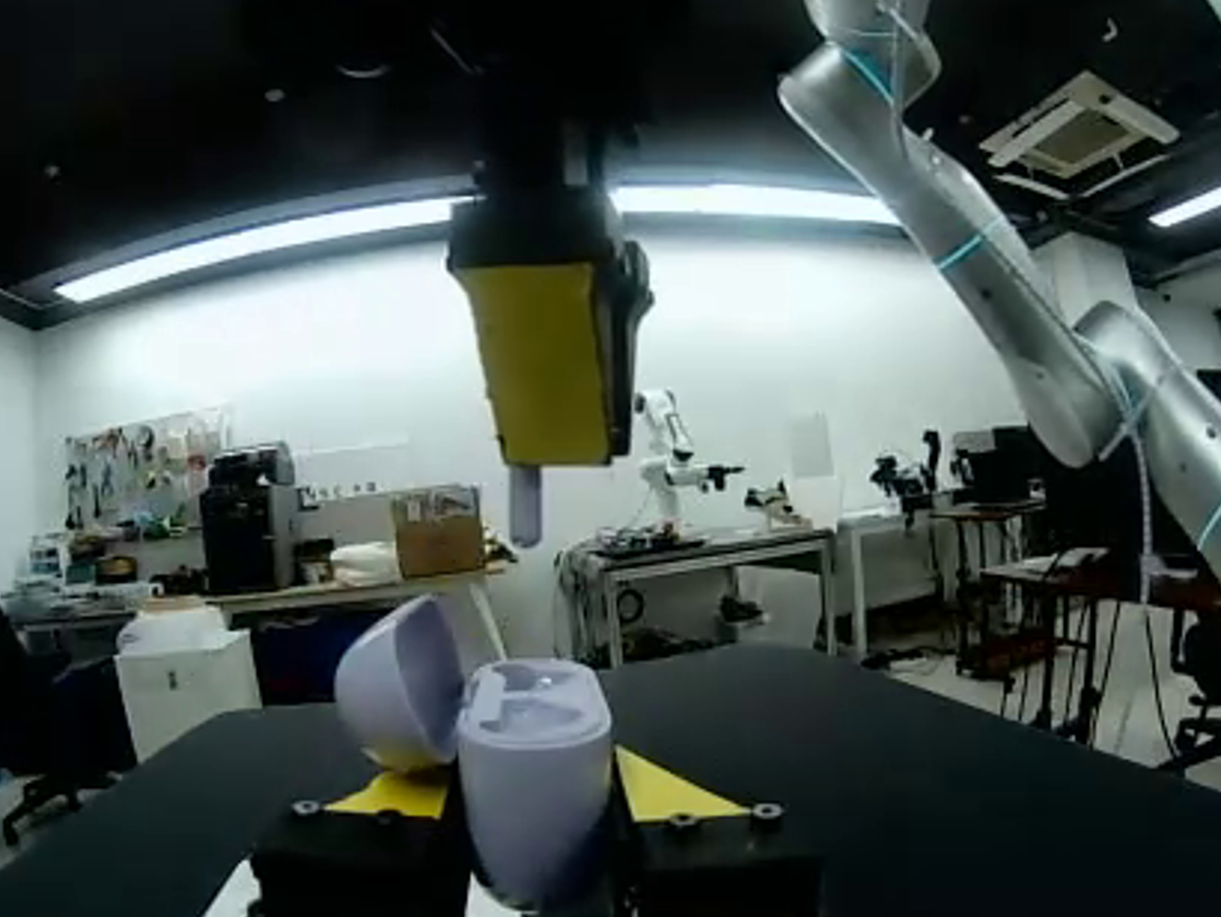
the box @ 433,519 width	0.34 meters.
